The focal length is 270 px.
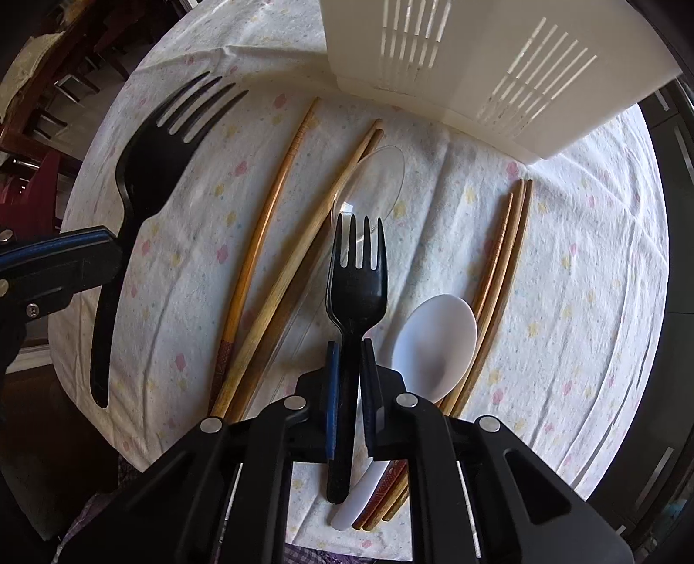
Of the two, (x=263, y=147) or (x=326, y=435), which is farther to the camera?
(x=263, y=147)

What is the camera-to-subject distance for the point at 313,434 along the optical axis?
0.232ft

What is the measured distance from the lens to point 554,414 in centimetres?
15.8

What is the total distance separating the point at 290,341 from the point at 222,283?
0.198 ft

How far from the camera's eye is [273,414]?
73 mm

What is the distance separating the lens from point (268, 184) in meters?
0.17

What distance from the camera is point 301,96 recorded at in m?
0.17

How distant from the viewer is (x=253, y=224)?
0.553ft

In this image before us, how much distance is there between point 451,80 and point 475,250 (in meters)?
0.11

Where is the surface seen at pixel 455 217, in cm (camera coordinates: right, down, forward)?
(7.2, -4.3, 16.5)

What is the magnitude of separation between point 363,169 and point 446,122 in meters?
0.07

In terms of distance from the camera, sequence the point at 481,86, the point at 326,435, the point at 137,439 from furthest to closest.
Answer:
1. the point at 137,439
2. the point at 481,86
3. the point at 326,435

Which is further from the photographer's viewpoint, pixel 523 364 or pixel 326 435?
pixel 523 364

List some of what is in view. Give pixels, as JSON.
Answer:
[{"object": "clear spoon", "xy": [374, 181]}, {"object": "basket", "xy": [478, 64]}, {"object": "white spoon", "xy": [435, 343]}]

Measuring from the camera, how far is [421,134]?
16.6 centimetres

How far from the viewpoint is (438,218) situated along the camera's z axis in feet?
0.55

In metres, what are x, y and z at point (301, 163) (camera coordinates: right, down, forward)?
(-0.031, -0.081, 0.169)

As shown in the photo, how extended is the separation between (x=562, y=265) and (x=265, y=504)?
0.759ft
